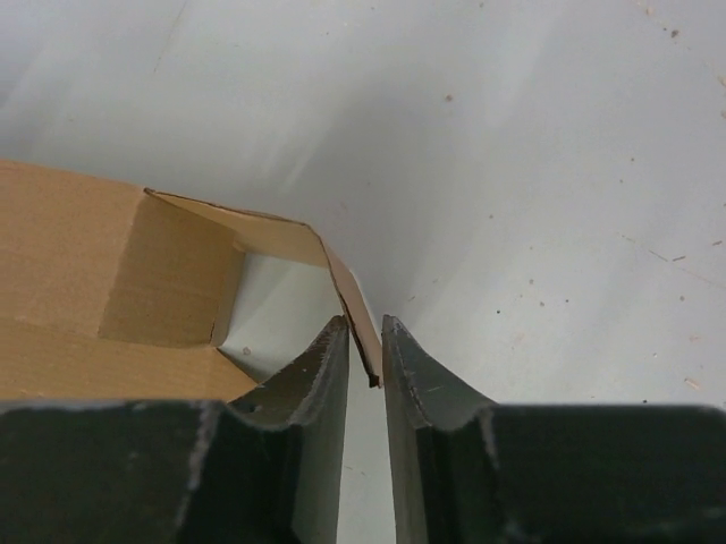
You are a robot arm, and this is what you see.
Is the box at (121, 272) less than 20 centimetres from the gripper's fingertips? Return a boolean.
true

